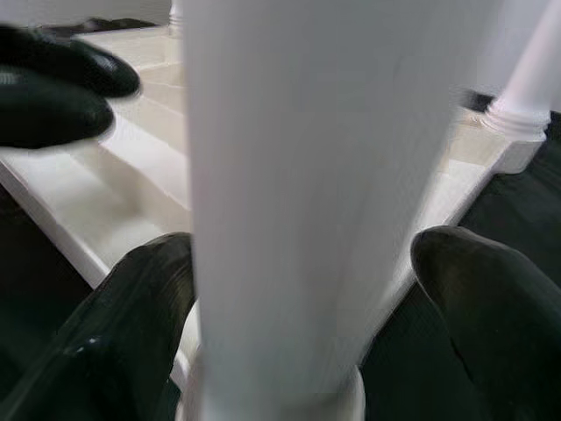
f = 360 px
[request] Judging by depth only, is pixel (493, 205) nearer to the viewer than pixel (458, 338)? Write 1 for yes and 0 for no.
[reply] 0
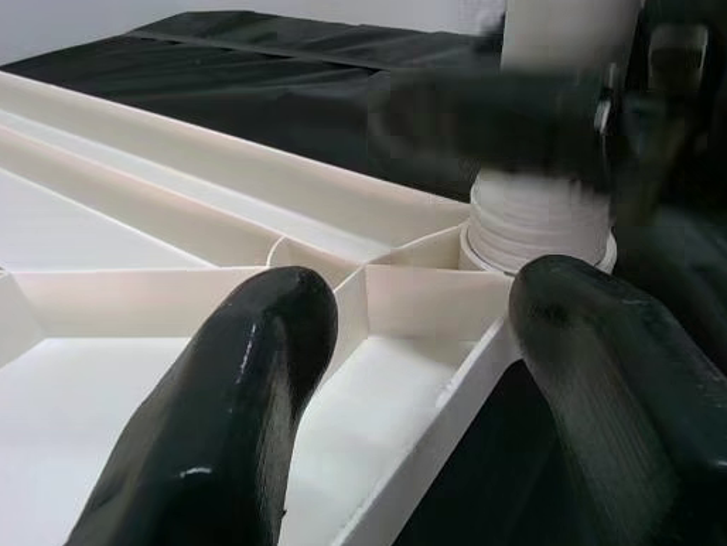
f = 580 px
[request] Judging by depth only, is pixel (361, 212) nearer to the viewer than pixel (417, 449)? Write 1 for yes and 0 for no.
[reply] 0
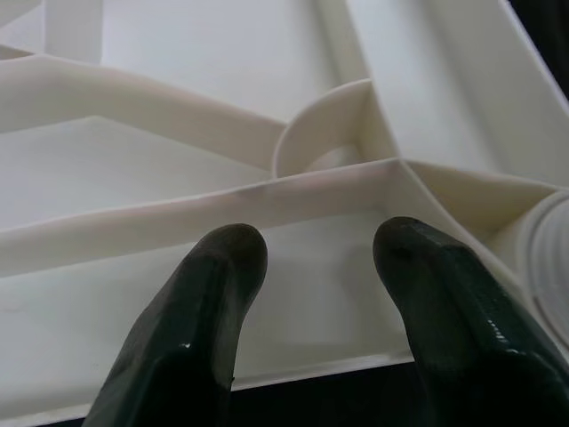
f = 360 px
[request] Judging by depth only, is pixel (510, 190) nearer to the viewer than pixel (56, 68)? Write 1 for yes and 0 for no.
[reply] 1
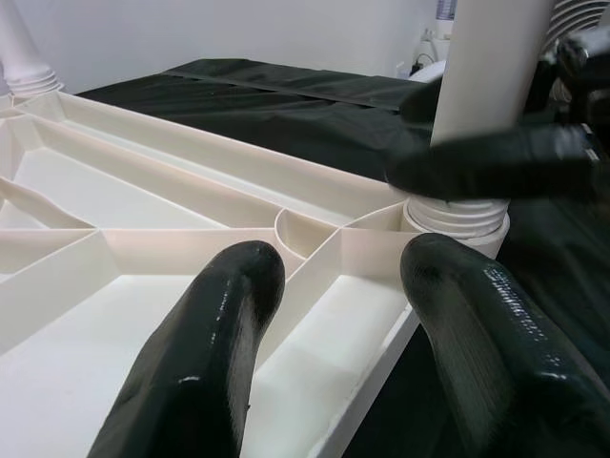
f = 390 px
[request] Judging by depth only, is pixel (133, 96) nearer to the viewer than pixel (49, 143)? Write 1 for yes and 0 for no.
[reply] 0
